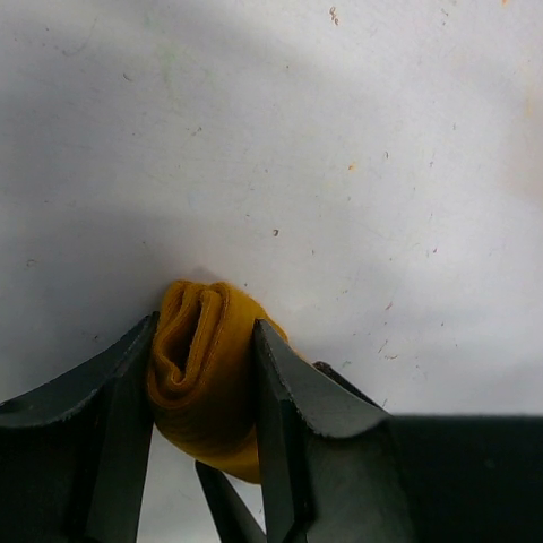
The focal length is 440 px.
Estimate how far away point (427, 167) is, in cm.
21.0
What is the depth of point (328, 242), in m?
0.190
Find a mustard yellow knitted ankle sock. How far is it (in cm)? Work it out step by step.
Location: (200, 372)
Opposite edges: (197, 458), (229, 284)
Apparent size = √((229 - 197)² + (458 - 284)²) = 177 px
Actual size ≈ 5.5 cm
Depth = focal length · actual size / apparent size = 440 · 5.5 / 177 = 13.7 cm
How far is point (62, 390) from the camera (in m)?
0.084
